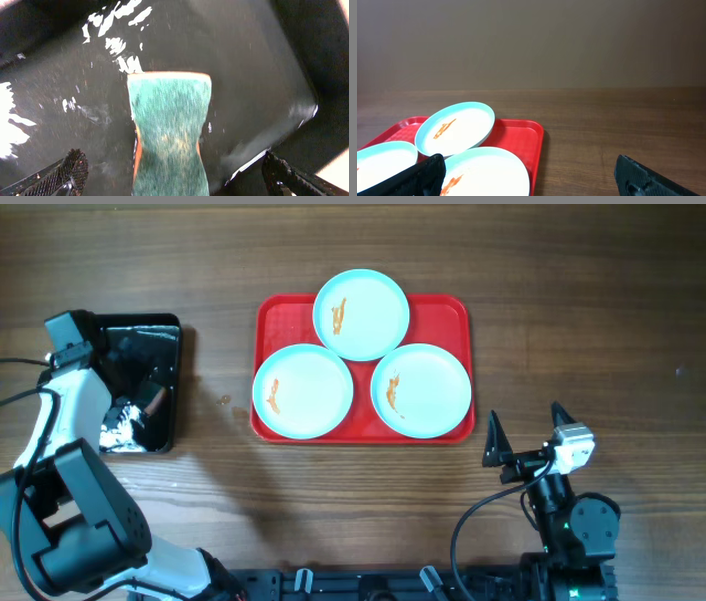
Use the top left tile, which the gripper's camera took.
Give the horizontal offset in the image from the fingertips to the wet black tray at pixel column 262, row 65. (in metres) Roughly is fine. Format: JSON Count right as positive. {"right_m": 0.08}
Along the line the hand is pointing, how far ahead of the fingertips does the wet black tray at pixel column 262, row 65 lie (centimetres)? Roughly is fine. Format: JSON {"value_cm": 8}
